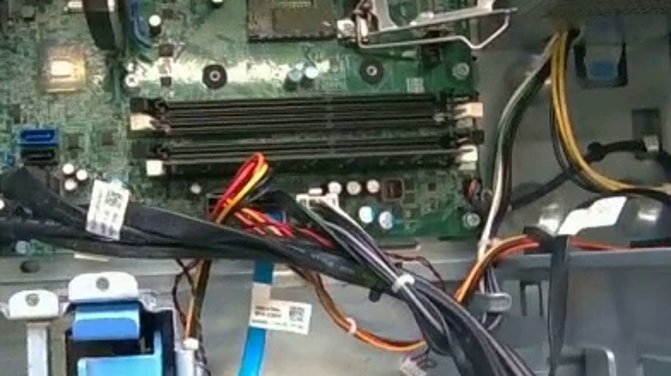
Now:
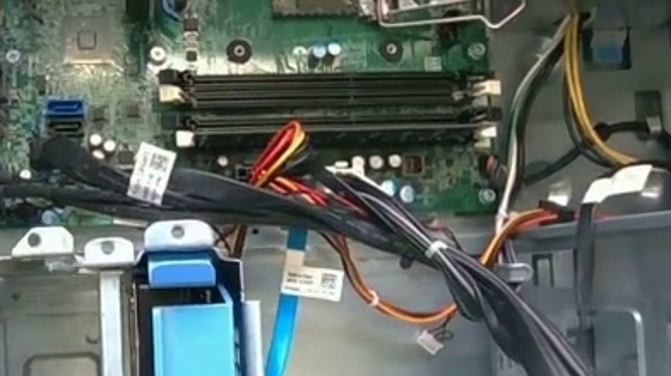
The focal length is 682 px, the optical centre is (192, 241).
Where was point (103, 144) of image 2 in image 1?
[76, 173]
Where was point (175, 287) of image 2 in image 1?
[99, 340]
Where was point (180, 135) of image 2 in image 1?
[150, 165]
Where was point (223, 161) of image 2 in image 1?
[196, 189]
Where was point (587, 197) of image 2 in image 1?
[563, 229]
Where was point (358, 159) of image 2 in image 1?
[335, 185]
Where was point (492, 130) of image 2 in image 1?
[473, 154]
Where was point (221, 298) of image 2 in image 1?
[152, 348]
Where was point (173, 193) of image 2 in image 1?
[131, 229]
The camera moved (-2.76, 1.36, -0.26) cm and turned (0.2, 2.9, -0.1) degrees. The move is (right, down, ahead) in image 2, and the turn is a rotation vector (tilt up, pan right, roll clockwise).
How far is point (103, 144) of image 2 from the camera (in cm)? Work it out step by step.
In image 1: (76, 173)
Lens distortion: small
With the camera's turn undone = (76, 173) rotated by (-0.2, -2.9, 0.1) degrees = (40, 175)
Shift in x = 40 − 103 = -63 px
Pixels from centre = 40 − 192 = -152 px
Depth = (focal length × move right − pixels from centre × move ahead) / shift = (682 × (-2.76) − (-152) × (-0.26)) / (-63) = (-1882.32 − 39.52) / (-63) = -1921.84 / (-63) = 30.5 cm
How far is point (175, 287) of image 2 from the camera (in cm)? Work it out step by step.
In image 1: (99, 340)
Lens distortion: small
With the camera's turn undone = (99, 340) rotated by (-0.2, -2.9, 0.1) degrees = (63, 343)
Shift in x = 63 − 175 = -112 px
Pixels from centre = 63 − 192 = -129 px
Depth = (focal length × move right − pixels from centre × move ahead) / shift = (682 × (-2.76) − (-129) × (-0.26)) / (-112) = (-1882.32 − 33.54) / (-112) = -1915.86 / (-112) = 17.1 cm
